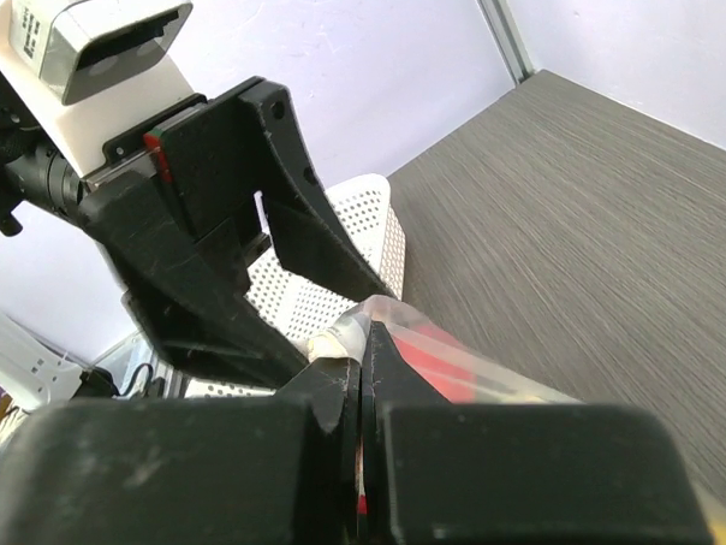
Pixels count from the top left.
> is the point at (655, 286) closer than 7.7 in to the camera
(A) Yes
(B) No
(B)
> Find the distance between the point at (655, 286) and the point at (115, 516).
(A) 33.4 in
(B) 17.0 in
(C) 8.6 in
(B)
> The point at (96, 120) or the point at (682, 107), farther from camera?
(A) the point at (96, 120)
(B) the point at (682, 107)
(B)
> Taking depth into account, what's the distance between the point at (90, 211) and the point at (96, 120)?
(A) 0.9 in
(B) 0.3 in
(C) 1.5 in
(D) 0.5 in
(C)
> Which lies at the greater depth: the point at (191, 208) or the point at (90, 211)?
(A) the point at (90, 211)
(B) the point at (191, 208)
(B)
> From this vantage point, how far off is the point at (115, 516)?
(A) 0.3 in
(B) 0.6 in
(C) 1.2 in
(C)
